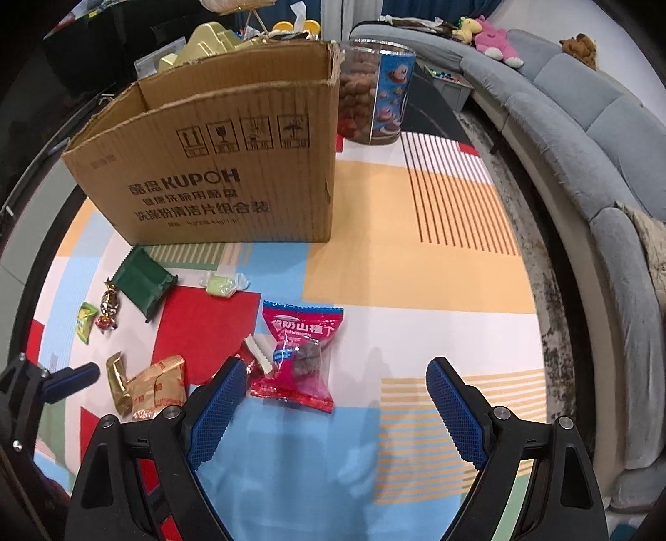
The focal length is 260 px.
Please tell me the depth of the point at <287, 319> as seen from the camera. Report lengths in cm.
17.3

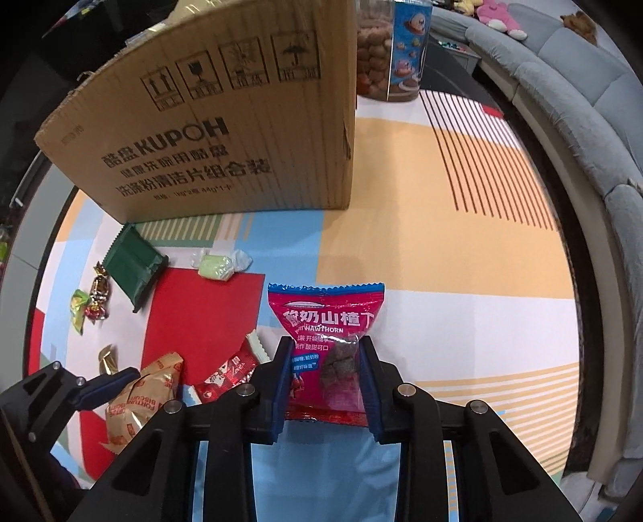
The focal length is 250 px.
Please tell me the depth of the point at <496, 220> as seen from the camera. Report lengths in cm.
17.3

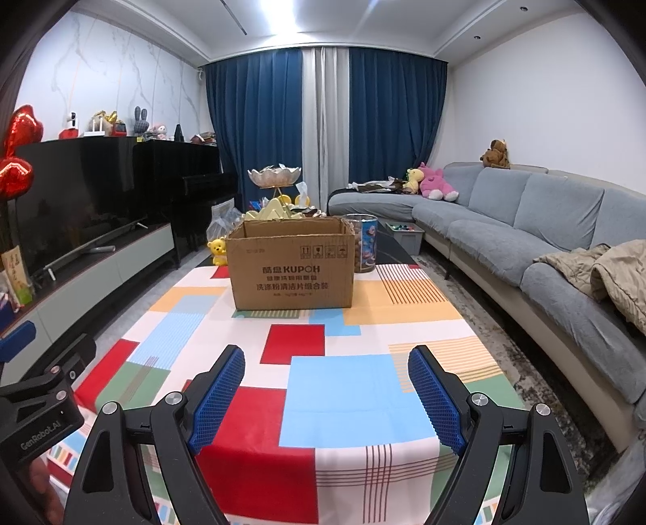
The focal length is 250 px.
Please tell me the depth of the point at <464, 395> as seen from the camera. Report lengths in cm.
7.3

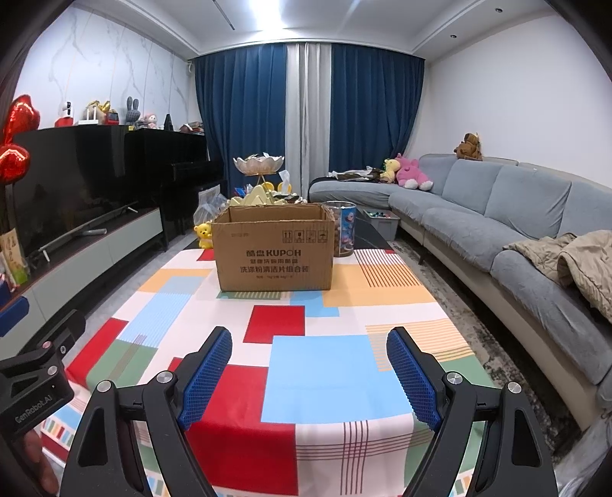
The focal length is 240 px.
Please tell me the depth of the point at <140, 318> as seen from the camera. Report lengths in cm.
37.2

